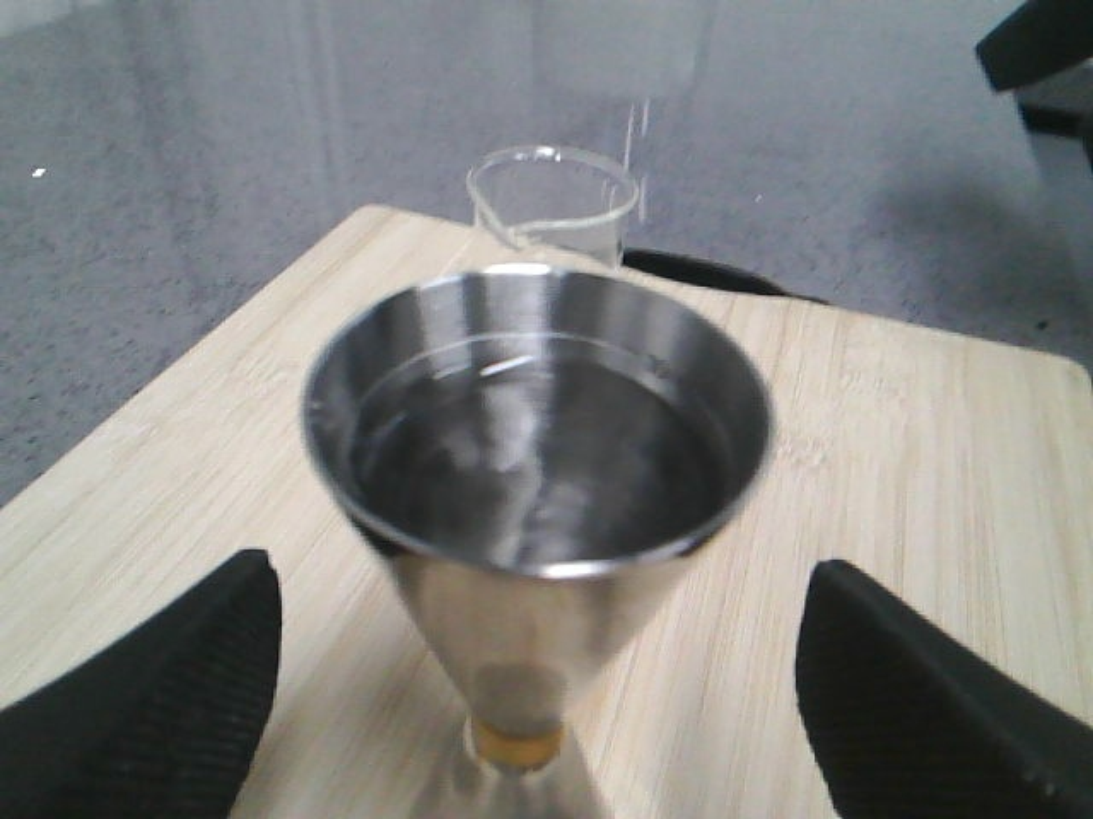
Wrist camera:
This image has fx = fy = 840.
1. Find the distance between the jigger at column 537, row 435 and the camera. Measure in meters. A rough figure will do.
around 0.11 m
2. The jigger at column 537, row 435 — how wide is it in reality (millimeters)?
around 45 mm
